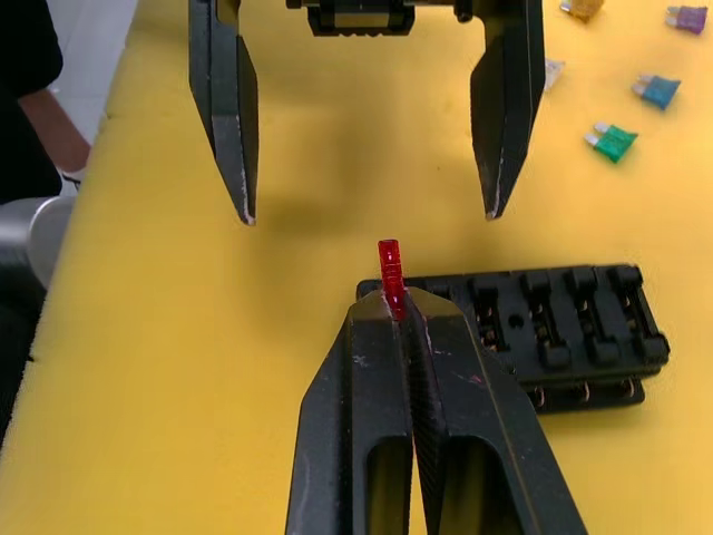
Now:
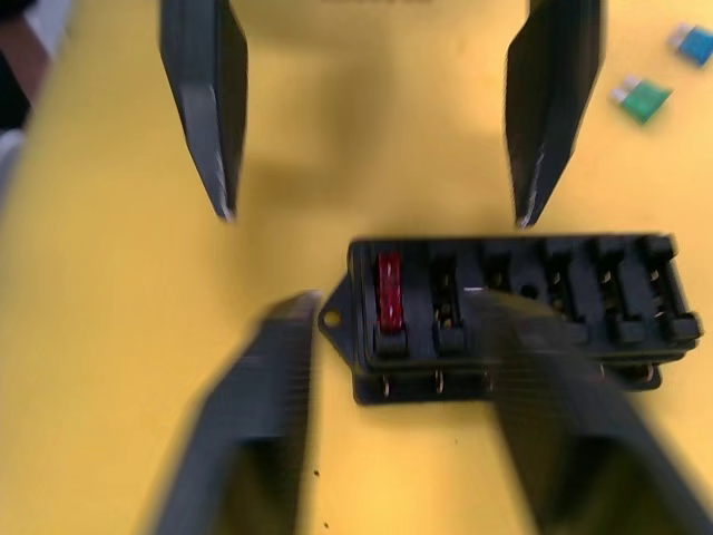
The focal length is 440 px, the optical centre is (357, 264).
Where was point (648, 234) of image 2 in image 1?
[619, 265]
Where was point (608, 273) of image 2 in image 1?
[585, 302]
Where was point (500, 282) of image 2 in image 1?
[490, 314]
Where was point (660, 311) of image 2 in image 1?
[633, 333]
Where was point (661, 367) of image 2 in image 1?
[642, 383]
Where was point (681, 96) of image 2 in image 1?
[647, 138]
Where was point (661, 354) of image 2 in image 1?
[637, 371]
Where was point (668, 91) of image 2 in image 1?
[636, 134]
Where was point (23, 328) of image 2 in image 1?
[69, 370]
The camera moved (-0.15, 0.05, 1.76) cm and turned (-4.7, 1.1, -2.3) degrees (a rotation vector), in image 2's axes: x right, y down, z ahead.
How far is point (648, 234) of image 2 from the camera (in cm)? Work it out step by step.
Match in image 1: (619, 265)
Lens distortion: small
Corrected for the turn = (619, 265) rotated by (4.7, -1.1, 2.3) degrees = (609, 239)
Parallax in x = 609 - 648 = -39 px
Pixels from centre = 609 - 357 = 252 px
Depth = (focal length * move right - pixels from centre * move ahead) / parallax = (440 * (-0.15) - 252 * 1.76) / (-39) = (-66 - 443.52) / (-39) = -509.52 / (-39) = 13.1 cm
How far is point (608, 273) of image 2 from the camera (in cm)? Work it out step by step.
Match in image 1: (585, 302)
Lens distortion: small
Corrected for the turn = (585, 302) rotated by (4.7, -1.1, 2.3) degrees = (572, 274)
Parallax in x = 572 - 608 = -36 px
Pixels from centre = 572 - 357 = 215 px
Depth = (focal length * move right - pixels from centre * move ahead) / parallax = (440 * (-0.15) - 215 * 1.76) / (-36) = (-66 - 378.4) / (-36) = -444.4 / (-36) = 12.3 cm
